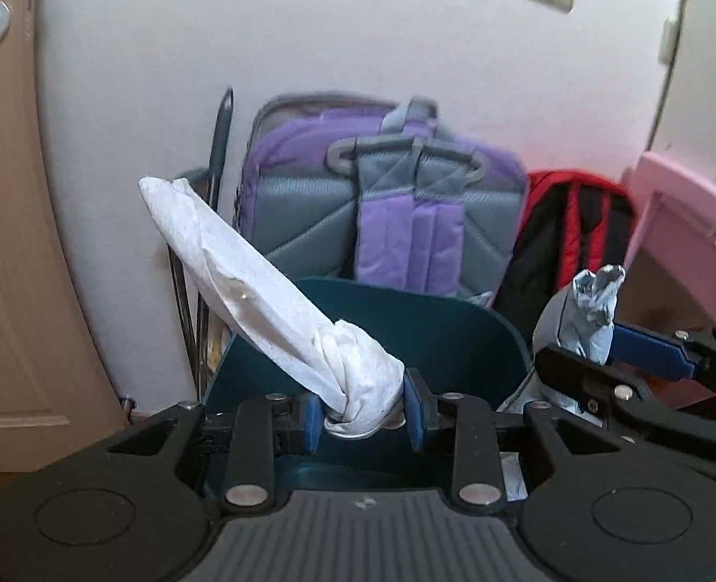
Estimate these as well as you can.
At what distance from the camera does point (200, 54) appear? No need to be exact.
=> 16 inches.
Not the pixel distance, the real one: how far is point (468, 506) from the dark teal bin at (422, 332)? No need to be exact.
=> 12 inches.
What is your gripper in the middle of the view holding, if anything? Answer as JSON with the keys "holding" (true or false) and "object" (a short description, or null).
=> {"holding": true, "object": "crumpled, twisted white paper or cloth-like item"}
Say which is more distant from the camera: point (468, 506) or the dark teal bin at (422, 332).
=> The dark teal bin at (422, 332).
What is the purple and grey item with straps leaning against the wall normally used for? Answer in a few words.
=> Carrying belongings on the back
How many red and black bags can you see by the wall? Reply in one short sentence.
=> There is one red and black bag by the wall.
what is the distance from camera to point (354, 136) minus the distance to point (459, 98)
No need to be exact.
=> -7 inches.
